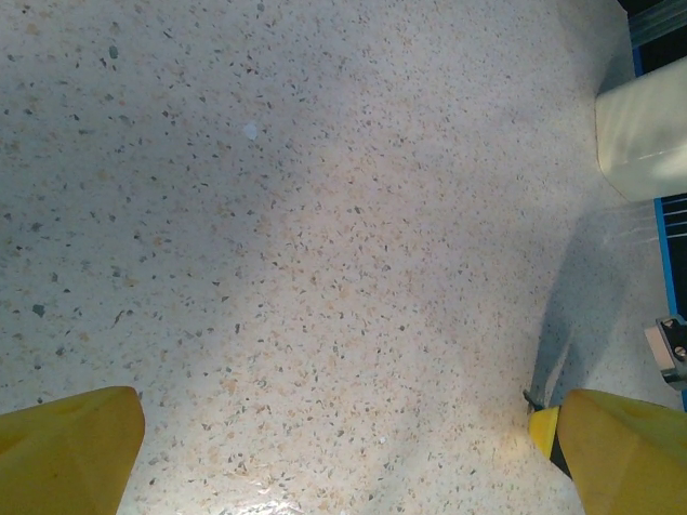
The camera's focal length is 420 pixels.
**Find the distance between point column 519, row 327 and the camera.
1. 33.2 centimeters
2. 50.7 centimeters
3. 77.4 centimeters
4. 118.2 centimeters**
1. 33.2 centimeters

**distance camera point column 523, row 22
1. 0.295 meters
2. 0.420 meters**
2. 0.420 meters

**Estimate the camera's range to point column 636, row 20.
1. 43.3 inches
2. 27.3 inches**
2. 27.3 inches

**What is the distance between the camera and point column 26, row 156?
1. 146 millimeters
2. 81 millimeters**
1. 146 millimeters

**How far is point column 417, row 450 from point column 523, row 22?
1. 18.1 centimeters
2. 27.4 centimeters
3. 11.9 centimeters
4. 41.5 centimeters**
4. 41.5 centimeters

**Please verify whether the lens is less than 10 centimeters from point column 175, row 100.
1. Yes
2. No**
2. No

